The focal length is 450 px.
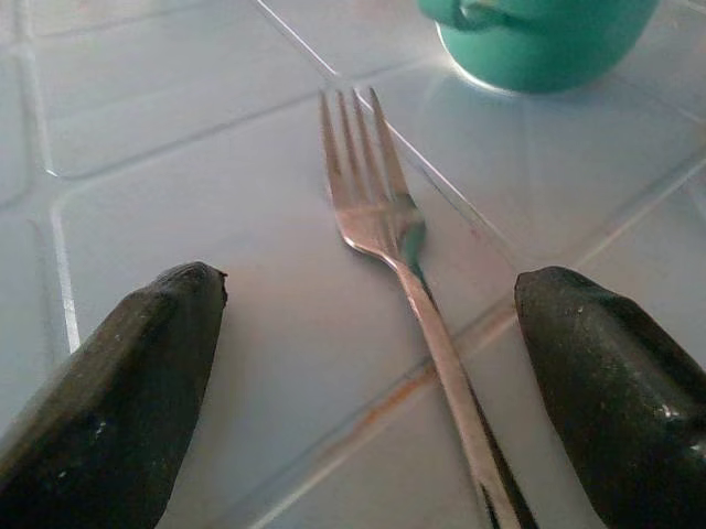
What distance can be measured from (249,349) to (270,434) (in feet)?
0.06

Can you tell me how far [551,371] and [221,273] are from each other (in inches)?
3.00

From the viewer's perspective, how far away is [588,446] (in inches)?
2.84

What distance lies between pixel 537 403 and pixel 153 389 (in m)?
0.07

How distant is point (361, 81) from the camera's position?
178 millimetres

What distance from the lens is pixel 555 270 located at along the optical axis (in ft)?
0.32

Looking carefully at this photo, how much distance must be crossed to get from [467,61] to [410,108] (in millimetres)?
25

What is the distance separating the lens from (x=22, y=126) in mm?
157

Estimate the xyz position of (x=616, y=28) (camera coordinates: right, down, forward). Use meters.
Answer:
(0.078, -0.068, 0.134)

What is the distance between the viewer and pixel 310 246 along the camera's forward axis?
0.390ft

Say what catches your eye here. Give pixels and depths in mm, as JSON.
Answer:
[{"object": "fork", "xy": [381, 220], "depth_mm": 124}]

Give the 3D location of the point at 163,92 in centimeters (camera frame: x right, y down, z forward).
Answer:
(-7.4, -6.4, 17.3)

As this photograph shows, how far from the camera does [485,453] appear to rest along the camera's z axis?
0.278 ft

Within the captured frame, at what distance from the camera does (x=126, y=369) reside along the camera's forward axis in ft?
0.20

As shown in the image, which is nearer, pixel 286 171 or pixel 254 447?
pixel 254 447

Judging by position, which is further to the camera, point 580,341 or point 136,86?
point 136,86

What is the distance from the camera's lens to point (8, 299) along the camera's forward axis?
0.11 m

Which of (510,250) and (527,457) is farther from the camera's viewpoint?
(510,250)
